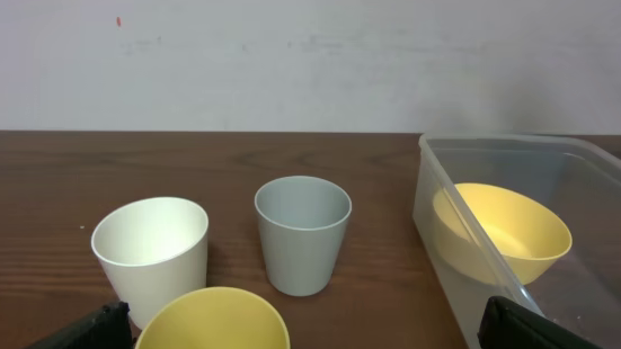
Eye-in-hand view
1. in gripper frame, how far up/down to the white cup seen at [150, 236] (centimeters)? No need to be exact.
9 cm down
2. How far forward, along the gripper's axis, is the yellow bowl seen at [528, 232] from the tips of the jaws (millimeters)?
230 mm
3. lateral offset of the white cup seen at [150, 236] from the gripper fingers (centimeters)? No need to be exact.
12 cm to the left
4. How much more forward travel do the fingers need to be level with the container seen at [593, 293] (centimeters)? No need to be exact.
18 cm
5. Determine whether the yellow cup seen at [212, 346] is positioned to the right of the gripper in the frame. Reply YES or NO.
NO
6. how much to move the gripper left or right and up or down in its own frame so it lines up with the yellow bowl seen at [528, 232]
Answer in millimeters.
224 mm to the right and 122 mm down
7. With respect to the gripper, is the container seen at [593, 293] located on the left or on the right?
Right
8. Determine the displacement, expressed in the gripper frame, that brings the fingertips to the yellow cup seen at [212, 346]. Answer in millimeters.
53 mm to the left, 115 mm down and 89 mm forward
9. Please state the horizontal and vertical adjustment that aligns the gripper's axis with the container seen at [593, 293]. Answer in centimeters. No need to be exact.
27 cm to the right and 16 cm down
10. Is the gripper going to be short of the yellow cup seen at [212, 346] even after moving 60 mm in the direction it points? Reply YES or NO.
YES
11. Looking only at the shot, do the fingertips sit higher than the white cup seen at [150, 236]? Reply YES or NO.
NO
